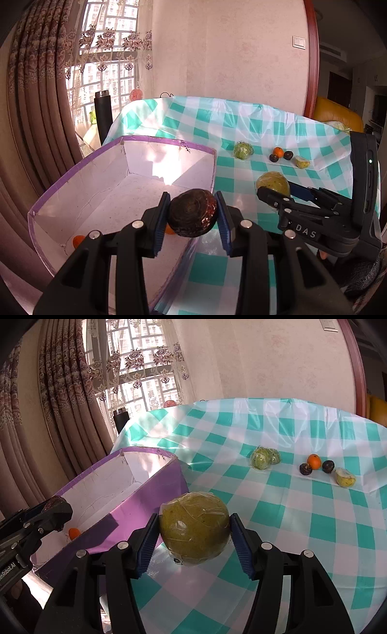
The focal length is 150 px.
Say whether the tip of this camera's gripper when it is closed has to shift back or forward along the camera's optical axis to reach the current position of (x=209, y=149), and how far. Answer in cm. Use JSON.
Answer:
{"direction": "forward", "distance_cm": 16.8}

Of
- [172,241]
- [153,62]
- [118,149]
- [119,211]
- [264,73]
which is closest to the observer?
[172,241]

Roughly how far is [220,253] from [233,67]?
1.107 m

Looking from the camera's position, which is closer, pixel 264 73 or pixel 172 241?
pixel 172 241

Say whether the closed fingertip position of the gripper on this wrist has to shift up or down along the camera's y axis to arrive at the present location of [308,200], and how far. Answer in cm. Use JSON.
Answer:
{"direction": "down", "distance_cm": 2.4}

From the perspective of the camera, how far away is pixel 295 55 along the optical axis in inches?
23.75

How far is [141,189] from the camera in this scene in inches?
13.80

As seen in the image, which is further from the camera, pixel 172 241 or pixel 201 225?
pixel 172 241

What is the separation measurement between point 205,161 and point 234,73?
0.918 metres

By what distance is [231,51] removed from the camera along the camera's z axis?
2.802 feet

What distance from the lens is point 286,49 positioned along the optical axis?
2.048 feet

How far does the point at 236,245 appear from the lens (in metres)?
0.063

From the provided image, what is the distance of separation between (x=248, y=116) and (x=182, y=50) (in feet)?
2.317

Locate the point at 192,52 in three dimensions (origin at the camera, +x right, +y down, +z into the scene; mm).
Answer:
(-7, -750, 855)

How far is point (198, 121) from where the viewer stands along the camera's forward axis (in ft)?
1.924

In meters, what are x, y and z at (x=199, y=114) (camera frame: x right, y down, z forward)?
(0.027, -0.184, 0.604)

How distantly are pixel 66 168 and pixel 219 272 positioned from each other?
0.846 metres

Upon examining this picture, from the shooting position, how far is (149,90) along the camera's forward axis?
45.37 inches

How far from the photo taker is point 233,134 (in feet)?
1.920

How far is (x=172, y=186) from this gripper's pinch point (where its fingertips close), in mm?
245

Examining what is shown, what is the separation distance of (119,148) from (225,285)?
371 millimetres

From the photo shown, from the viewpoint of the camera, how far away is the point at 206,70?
1.038 meters

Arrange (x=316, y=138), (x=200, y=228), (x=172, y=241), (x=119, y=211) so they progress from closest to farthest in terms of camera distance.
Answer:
(x=200, y=228) < (x=172, y=241) < (x=119, y=211) < (x=316, y=138)

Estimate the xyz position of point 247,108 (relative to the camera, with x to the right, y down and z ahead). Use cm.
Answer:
(22.5, -20.8, 56.4)

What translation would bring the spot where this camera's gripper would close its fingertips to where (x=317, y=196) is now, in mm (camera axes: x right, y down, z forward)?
(175, 17, 19)

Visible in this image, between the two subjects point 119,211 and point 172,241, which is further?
point 119,211

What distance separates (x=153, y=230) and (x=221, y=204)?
0.162 feet
